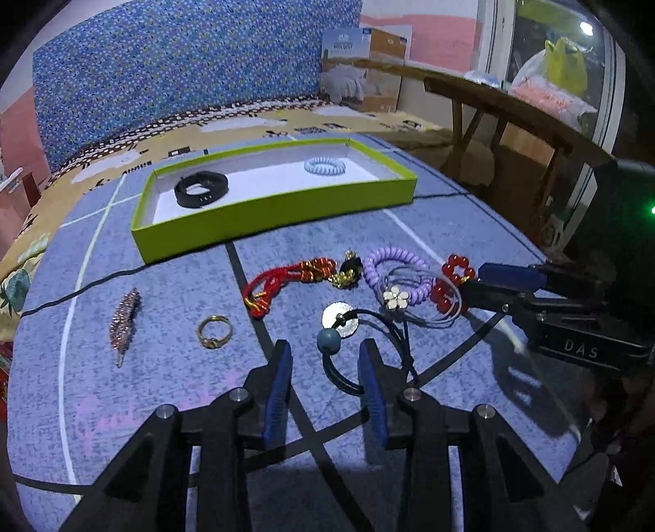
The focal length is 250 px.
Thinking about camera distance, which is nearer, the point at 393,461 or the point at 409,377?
the point at 393,461

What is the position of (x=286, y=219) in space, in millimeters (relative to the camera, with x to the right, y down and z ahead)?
(-31, -52, 207)

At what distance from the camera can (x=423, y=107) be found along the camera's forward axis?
3.589 feet

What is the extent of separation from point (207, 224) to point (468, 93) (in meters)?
0.723

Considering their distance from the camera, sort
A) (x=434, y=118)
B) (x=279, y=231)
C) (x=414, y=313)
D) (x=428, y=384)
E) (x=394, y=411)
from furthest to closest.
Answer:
(x=434, y=118) → (x=279, y=231) → (x=414, y=313) → (x=428, y=384) → (x=394, y=411)

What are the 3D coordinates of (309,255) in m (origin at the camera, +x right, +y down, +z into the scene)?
(-0.011, -0.020, 0.189)

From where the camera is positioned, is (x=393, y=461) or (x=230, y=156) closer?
(x=393, y=461)

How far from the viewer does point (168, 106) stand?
876mm

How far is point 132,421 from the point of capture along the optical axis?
9.1 centimetres

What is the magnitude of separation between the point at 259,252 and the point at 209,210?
50mm

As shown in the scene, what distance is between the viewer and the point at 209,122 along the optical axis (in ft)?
2.807

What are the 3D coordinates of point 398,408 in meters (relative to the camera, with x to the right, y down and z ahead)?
(0.024, 0.041, 0.072)

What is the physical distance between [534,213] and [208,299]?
1.326m

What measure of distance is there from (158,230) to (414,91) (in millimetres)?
1539

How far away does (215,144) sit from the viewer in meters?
0.608

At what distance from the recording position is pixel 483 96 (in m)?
0.393

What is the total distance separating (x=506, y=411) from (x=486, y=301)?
73mm

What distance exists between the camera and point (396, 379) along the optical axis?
0.086 meters

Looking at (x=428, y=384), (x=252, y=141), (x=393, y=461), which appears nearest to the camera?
(x=393, y=461)

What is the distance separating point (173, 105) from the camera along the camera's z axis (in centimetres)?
88.8

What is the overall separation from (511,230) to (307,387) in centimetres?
31.9

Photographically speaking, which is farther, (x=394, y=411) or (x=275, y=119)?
(x=275, y=119)

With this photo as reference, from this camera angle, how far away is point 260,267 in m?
0.177
